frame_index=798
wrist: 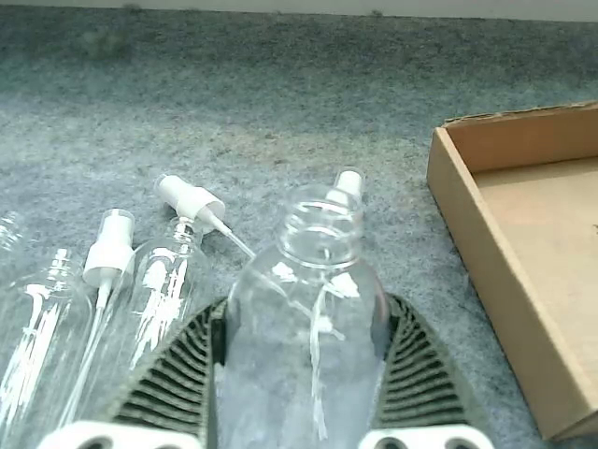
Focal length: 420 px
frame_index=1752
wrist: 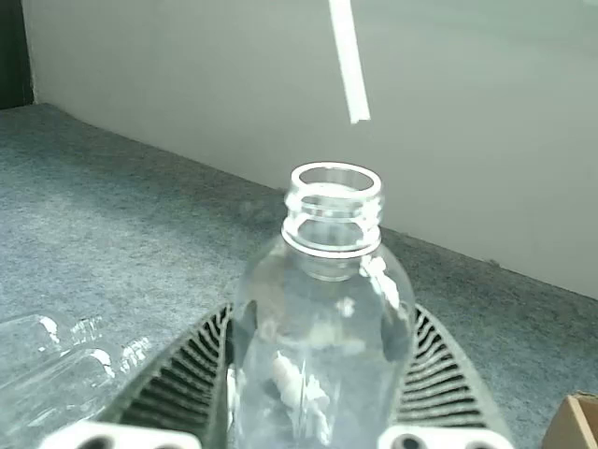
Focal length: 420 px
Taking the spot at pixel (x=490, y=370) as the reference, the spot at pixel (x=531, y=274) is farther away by 5.1 in.
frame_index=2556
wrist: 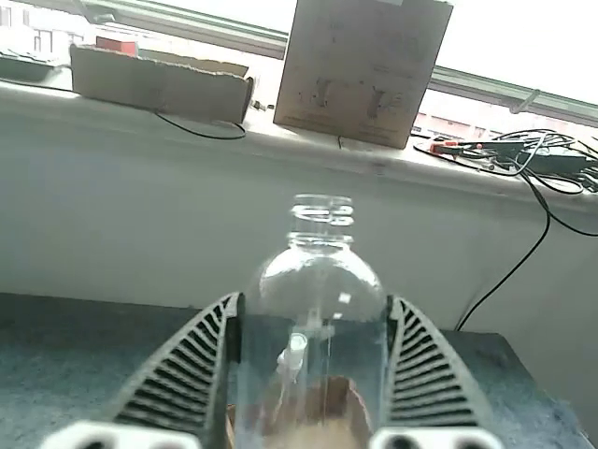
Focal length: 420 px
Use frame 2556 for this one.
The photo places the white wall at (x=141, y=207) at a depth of 20.4 in.
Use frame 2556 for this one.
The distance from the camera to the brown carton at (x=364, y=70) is 19.8 in.
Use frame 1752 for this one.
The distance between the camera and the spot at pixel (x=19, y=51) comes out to 24.1 in.
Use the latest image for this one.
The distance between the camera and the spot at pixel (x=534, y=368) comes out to 29.9 in.
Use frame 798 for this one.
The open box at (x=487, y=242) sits 7.4 in from the camera.
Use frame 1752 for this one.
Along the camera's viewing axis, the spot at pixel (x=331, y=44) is 16.7 in out.
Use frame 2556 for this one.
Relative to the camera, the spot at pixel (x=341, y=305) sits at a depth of 4.7 in.
